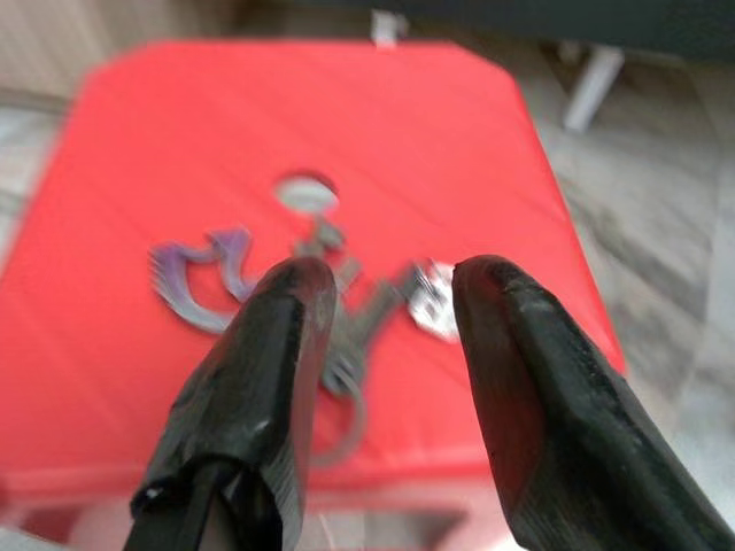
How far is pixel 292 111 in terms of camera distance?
0.787 ft

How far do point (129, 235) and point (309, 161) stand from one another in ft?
0.281

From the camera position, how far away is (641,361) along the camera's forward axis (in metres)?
0.653

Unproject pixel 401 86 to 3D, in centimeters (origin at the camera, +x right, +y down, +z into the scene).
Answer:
(1.9, -10.2, 25.7)

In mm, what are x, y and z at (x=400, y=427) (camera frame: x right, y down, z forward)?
(11, 52, 152)

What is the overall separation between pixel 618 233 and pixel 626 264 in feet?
0.210

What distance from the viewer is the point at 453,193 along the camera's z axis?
8.39 inches

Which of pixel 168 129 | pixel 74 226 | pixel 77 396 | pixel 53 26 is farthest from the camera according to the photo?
pixel 53 26

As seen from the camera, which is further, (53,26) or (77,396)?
(53,26)

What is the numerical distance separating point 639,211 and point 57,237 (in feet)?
2.879

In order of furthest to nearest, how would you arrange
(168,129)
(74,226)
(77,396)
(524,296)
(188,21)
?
(188,21), (168,129), (74,226), (77,396), (524,296)

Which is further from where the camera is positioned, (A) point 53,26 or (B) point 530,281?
(A) point 53,26

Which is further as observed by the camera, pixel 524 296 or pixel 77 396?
pixel 77 396

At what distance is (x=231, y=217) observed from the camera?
7.82 inches

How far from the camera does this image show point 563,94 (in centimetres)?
97.9

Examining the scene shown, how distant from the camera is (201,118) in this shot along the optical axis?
0.767ft

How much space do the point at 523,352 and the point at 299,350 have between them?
0.031 meters

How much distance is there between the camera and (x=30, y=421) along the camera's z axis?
0.492 feet

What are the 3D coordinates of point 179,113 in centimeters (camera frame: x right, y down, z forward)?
(-9.5, -8.0, 23.5)

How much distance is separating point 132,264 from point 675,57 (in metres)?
0.839

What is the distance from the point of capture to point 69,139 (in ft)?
0.732

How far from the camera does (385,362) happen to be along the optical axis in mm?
165

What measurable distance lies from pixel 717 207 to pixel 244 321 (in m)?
1.010
